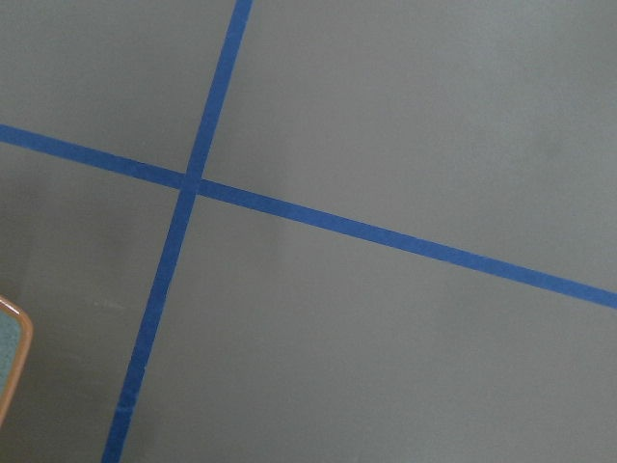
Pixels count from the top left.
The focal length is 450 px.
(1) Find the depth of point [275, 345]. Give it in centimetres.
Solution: ~27.2 cm.
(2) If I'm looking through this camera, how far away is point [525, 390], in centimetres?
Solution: ~28.7 cm.
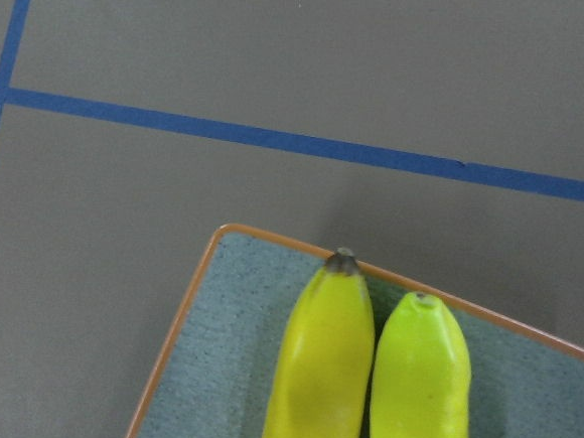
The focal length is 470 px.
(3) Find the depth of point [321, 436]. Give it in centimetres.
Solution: ~17.7 cm.
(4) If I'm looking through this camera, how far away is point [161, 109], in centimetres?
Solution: ~26.8 cm.
